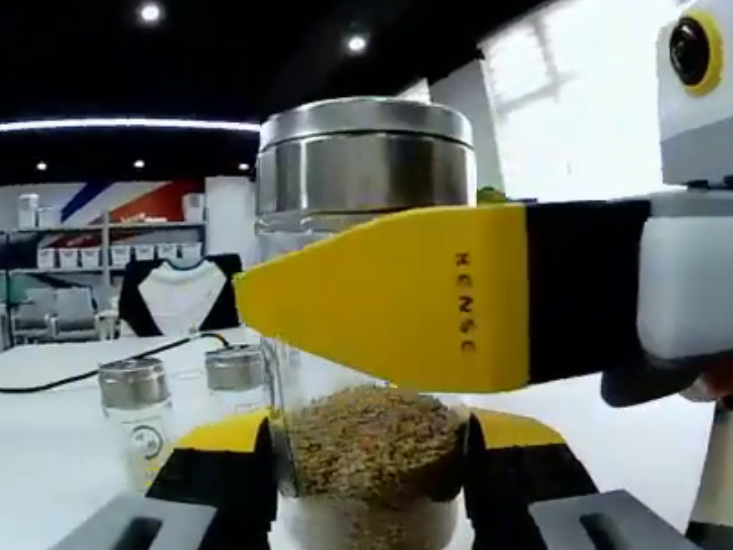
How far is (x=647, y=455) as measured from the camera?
164mm

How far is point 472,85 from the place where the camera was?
2.726m

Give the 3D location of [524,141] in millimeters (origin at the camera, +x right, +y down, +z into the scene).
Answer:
(1138, -946, 2437)

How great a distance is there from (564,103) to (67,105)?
455.6cm

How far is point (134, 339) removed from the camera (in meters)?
0.946

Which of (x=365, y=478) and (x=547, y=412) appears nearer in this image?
(x=365, y=478)

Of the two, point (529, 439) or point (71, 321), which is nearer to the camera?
point (529, 439)

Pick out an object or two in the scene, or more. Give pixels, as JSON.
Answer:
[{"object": "black cable", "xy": [53, 385]}]

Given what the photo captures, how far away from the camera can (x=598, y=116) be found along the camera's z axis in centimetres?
192.8

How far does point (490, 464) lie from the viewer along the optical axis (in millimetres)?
80

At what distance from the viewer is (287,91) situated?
3.636m

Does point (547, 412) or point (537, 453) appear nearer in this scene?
point (537, 453)

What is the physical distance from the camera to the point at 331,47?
2.942 metres

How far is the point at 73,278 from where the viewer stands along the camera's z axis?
3.712 m

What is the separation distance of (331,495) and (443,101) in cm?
340.0

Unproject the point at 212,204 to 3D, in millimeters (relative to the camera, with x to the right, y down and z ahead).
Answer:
(-2170, -961, 4950)

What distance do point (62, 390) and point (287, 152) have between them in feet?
1.818

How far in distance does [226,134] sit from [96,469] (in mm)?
5039
